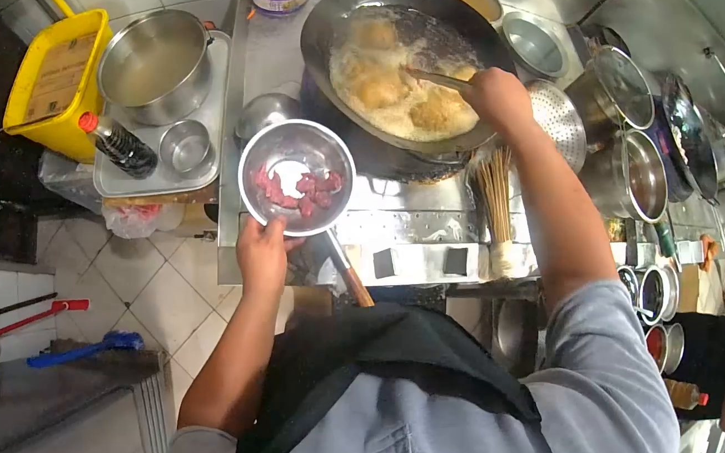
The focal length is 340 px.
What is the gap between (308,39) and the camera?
58.3cm

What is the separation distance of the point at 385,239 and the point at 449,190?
0.633ft

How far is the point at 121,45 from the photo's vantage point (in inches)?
23.29

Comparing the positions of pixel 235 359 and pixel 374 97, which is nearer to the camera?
pixel 235 359

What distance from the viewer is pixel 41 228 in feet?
3.54

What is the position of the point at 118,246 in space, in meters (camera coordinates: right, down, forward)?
(-1.039, 0.075, 1.192)

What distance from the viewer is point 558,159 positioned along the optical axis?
1.150ft

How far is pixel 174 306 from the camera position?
4.123ft

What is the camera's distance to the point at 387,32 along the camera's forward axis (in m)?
0.66

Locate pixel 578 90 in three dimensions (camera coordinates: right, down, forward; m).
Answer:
(0.586, -0.365, 0.726)

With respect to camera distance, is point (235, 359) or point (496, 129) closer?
point (235, 359)

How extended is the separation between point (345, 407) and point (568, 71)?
1144mm

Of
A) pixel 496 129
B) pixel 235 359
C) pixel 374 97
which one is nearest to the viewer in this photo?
pixel 235 359

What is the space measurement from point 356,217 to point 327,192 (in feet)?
0.61

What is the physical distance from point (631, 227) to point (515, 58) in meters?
0.60

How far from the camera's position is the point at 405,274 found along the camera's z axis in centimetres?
67.6

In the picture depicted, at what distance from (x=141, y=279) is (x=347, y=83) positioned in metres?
1.18

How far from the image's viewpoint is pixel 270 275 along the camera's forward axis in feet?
1.36

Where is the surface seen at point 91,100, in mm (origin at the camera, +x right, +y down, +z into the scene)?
(-735, -372, 681)

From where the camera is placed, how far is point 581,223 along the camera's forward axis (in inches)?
12.54

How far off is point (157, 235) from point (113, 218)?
1.860 ft

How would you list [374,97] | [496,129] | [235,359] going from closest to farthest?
[235,359] → [496,129] → [374,97]
